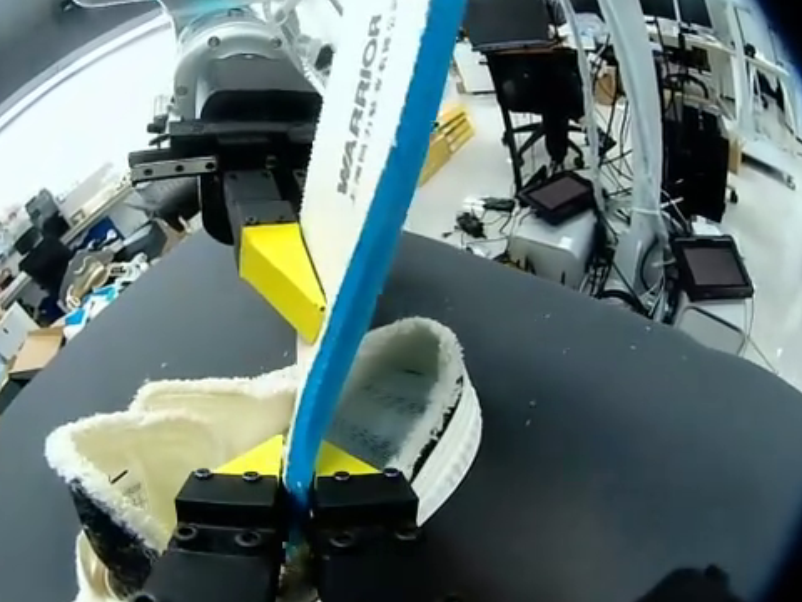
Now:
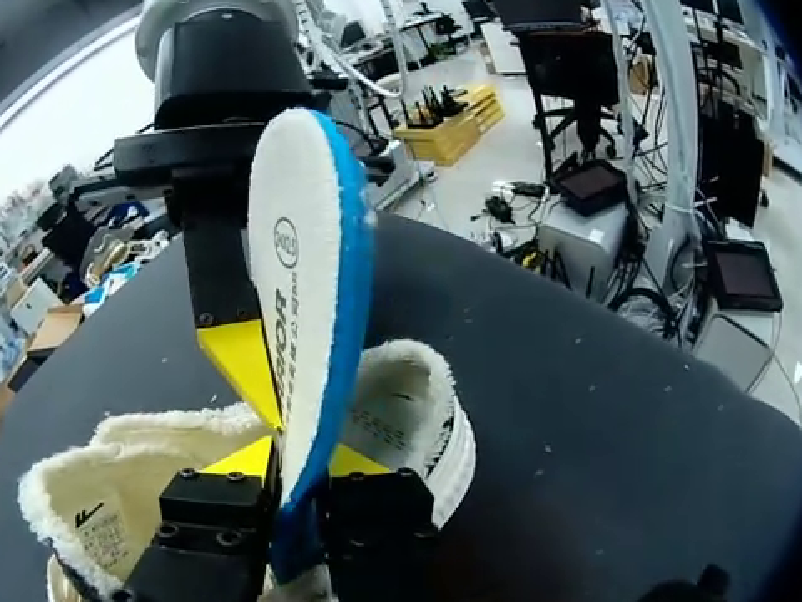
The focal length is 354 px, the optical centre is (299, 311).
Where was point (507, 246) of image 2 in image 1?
[479, 260]
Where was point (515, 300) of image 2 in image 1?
[490, 287]
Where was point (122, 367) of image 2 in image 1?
[119, 375]
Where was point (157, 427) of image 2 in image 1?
[194, 392]
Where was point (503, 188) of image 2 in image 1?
[474, 204]
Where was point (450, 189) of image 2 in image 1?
[422, 208]
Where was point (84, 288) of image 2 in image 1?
[62, 312]
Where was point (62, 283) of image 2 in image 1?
[39, 308]
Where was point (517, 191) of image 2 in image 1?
[487, 206]
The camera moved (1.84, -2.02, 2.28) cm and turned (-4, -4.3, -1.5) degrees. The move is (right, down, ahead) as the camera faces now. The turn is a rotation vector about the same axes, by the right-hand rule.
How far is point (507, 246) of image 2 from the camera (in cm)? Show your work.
Same point in image 1: (479, 260)
Lens distortion: too large to triangulate
Depth ≈ 120.1 cm
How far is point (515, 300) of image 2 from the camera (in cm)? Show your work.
Same point in image 1: (490, 287)
Lens distortion: too large to triangulate
Depth ≈ 18.1 cm
